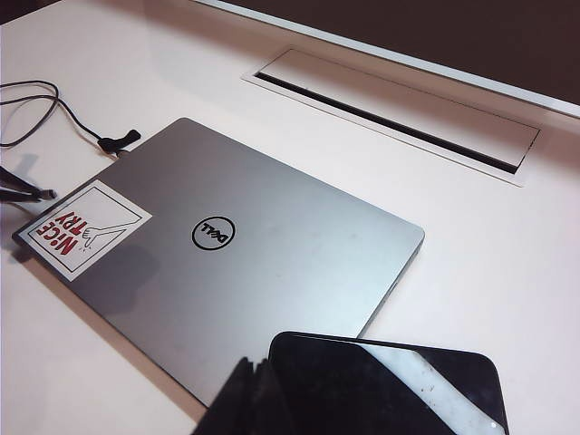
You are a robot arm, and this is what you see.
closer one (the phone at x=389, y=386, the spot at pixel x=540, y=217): phone at x=389, y=386
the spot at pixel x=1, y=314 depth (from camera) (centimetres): 36
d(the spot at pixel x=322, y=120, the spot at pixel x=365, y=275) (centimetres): 25
